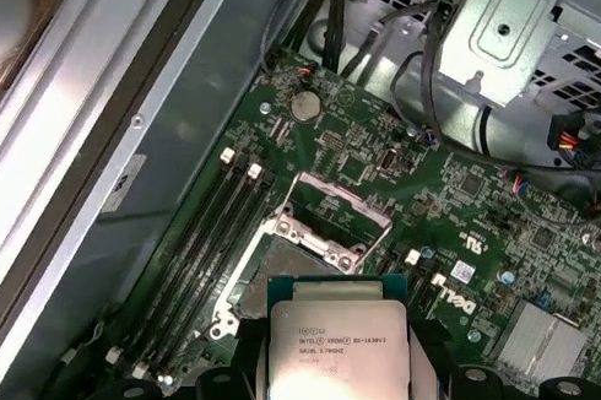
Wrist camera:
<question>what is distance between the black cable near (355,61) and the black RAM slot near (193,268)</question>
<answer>18.1 cm</answer>
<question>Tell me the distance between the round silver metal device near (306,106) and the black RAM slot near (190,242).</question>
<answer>12.0 cm</answer>
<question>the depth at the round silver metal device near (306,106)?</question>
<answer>32.6 cm</answer>
